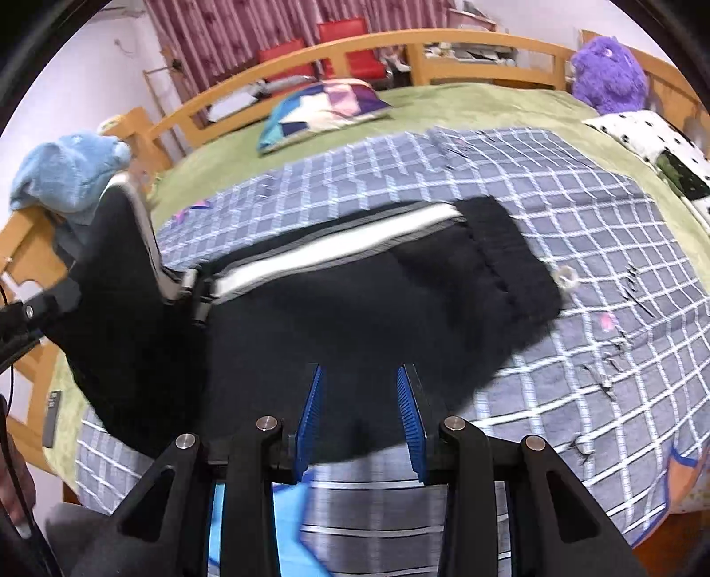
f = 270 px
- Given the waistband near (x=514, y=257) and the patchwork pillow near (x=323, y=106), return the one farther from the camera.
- The patchwork pillow
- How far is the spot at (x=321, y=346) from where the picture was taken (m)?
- Roughly 0.230 meters
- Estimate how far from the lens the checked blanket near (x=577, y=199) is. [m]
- Roughly 0.274 meters
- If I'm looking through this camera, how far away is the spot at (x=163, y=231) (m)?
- Roughly 0.520 meters
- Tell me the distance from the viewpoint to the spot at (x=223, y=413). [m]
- Roughly 0.209 meters
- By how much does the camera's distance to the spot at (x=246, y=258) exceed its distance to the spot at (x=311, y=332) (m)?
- Roughly 0.081 meters
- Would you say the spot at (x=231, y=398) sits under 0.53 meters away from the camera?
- Yes
